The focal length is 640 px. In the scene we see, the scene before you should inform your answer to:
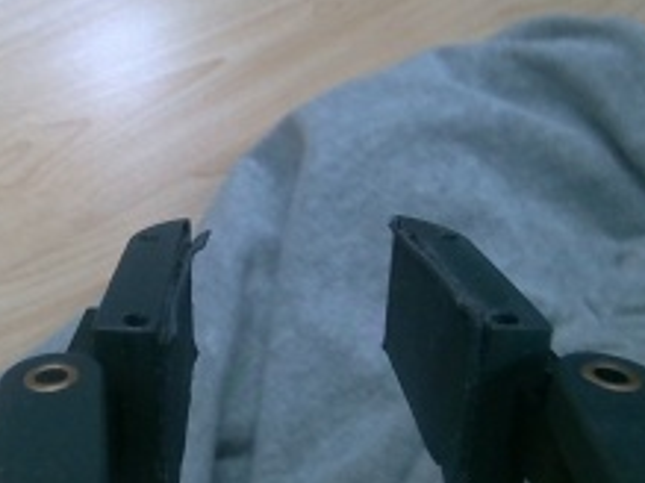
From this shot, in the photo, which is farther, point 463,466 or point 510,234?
point 510,234

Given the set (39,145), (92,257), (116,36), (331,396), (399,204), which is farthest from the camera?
(116,36)

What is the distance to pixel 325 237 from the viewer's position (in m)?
0.17

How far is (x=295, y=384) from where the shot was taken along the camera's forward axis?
0.497 ft

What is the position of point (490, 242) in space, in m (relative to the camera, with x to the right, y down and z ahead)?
(0.045, 0.000, 0.183)

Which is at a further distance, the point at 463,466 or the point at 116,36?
the point at 116,36

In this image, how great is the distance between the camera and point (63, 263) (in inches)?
7.99

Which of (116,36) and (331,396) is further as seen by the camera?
(116,36)

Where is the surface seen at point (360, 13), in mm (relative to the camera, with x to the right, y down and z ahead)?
(19, -118, 334)

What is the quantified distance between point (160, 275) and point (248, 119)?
19.2 cm

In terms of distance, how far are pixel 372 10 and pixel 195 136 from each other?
0.452 feet

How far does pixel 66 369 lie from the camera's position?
0.07m

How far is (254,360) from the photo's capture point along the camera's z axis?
0.16 metres

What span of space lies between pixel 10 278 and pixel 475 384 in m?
0.17

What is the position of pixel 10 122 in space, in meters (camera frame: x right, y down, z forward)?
(-0.124, -0.047, 0.238)

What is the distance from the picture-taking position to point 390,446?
0.14m

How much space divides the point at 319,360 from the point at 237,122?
13.8cm

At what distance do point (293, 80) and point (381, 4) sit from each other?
88 mm

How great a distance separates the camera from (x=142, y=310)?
73mm

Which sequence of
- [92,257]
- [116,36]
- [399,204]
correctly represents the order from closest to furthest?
1. [399,204]
2. [92,257]
3. [116,36]

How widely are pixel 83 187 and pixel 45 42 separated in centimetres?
9.3

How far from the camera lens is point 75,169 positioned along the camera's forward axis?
0.753 feet

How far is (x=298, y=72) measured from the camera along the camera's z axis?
29.2 centimetres
